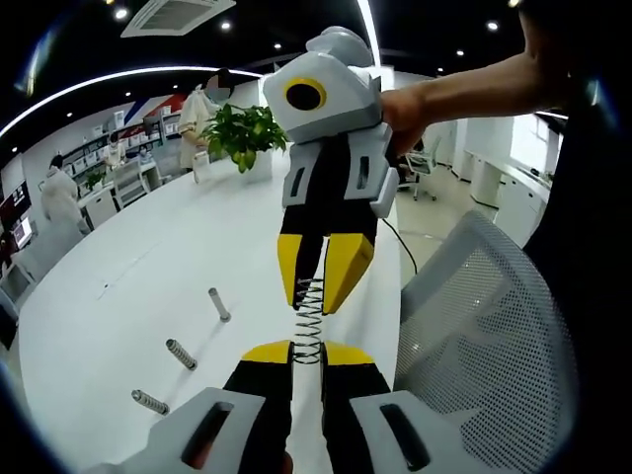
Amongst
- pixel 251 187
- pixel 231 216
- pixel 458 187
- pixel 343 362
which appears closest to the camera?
pixel 343 362

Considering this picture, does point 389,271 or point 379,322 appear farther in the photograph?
point 389,271

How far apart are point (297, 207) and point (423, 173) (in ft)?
9.553

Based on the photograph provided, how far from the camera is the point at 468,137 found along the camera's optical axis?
9.498ft

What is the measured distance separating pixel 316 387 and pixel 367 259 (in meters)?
0.170

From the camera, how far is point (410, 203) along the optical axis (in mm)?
2523

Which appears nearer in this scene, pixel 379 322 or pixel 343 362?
pixel 343 362

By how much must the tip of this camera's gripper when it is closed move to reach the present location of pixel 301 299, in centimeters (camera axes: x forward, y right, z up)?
(1.2, -0.9, 2.5)

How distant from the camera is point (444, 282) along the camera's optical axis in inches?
9.47

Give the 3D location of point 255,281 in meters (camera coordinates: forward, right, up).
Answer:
(0.334, -0.092, -0.059)

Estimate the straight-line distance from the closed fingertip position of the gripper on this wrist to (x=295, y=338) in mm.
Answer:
147

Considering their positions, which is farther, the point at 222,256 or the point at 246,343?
the point at 222,256

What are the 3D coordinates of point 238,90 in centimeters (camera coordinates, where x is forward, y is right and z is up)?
(461.2, -213.2, 459.8)

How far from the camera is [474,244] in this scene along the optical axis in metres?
0.200

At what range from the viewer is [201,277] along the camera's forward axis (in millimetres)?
342

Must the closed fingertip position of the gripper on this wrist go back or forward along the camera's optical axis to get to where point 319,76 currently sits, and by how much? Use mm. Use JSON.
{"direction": "back", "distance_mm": 20}

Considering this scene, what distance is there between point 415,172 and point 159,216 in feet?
9.513

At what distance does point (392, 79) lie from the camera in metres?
3.491

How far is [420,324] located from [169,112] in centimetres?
626.2

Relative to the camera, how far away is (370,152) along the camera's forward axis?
12.3 centimetres

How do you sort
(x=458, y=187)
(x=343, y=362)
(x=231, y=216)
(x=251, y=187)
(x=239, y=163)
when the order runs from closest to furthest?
(x=343, y=362)
(x=231, y=216)
(x=239, y=163)
(x=251, y=187)
(x=458, y=187)

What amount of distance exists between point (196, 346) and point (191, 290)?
0.379 ft

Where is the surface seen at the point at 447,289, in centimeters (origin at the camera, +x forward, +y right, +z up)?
(23.5, 18.5, -5.9)

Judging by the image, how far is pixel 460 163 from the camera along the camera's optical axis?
3.358 m

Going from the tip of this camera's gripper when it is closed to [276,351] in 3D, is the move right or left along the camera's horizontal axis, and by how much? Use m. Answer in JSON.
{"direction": "left", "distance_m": 0.020}

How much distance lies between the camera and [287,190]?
153mm

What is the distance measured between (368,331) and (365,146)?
22.2 cm
